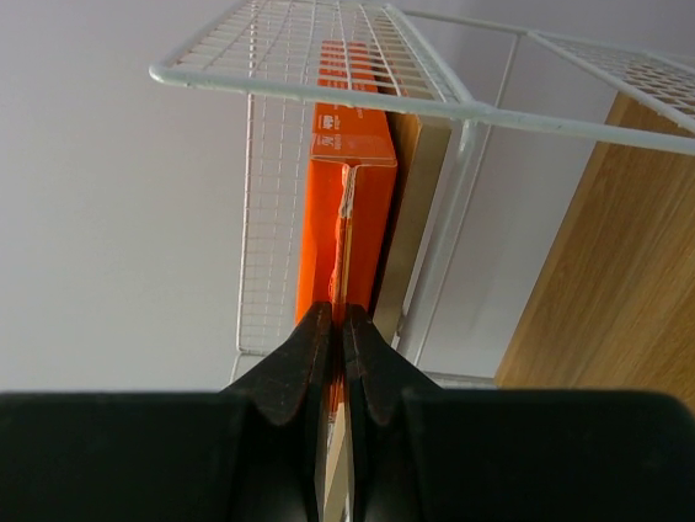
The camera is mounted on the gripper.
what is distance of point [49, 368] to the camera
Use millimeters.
453 millimeters
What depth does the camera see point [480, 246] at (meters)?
0.382 meters
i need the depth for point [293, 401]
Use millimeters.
75 millimeters
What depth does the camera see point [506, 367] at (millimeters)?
429 millimeters
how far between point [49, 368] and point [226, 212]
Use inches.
9.9 inches
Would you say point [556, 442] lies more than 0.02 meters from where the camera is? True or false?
true
